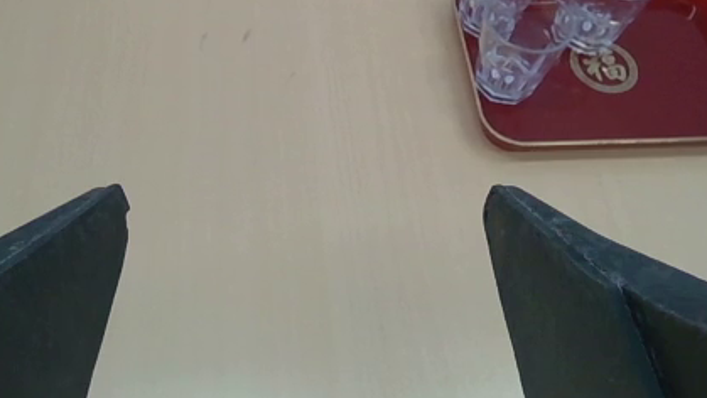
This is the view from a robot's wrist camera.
What advance is still needed to bring the fingertips level with the gold emblem near (609,71)? In m, please.
0.285 metres
How far do I need to slide sideways to line up with the gold emblem near (609,71)? In m, please.
Right by 0.230 metres
